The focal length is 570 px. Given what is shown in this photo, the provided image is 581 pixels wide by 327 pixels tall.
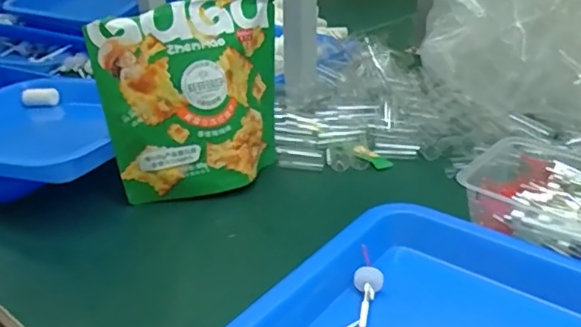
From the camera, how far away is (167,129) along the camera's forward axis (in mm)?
519

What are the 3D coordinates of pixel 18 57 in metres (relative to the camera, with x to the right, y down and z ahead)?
(-0.416, -0.162, 0.913)

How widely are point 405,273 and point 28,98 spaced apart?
20.37 inches

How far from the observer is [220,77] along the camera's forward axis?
528 mm

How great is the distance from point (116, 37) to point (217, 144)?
12.7 cm

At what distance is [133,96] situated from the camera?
0.504 meters

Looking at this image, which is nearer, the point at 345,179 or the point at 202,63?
the point at 202,63

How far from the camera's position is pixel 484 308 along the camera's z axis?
1.499 ft

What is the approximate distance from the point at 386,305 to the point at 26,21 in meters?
0.813

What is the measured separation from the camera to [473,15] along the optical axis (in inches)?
26.05

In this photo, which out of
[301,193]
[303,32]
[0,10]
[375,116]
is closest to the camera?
[301,193]

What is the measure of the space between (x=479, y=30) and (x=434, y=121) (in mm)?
125

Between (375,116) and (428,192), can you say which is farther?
(375,116)

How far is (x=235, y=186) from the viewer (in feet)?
1.826

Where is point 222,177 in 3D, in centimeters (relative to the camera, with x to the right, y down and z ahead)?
(-6.3, 1.3, 54.7)

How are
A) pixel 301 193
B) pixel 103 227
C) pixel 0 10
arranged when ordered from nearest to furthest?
pixel 103 227, pixel 301 193, pixel 0 10

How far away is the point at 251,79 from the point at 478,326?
1.002ft

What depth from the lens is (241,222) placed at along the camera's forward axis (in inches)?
20.26

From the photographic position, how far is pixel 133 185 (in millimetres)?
533

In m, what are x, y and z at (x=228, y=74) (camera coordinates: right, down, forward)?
(-0.057, -0.081, 0.532)

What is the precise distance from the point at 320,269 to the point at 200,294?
0.315ft

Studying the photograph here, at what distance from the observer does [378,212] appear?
0.457 m

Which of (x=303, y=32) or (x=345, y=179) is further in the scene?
(x=303, y=32)
